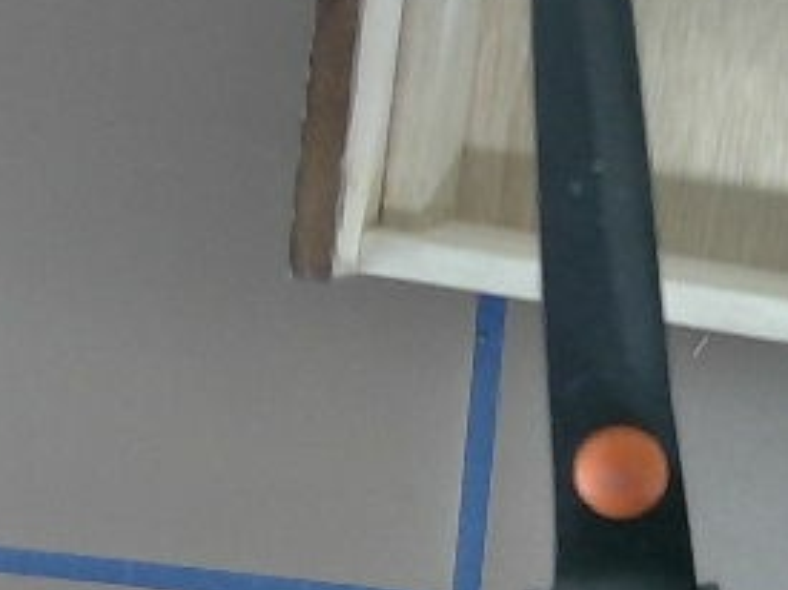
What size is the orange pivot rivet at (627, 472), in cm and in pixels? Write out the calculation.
True size ≈ 1.1 cm
Edge pixels: (574, 472), (669, 472)
Size in pixels = 669 − 574 = 95 px
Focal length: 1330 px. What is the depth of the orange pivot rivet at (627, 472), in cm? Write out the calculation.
Depth = focal length × true size / size in pixels = 1330 × 1.1 / 95 = 15.4 cm
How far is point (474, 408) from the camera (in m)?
0.46
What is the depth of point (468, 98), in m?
0.32
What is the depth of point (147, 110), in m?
0.45
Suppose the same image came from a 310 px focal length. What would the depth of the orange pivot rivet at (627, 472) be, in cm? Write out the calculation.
Depth = focal length × true size / size in pixels = 310 × 1.1 / 95 = 3.6 cm
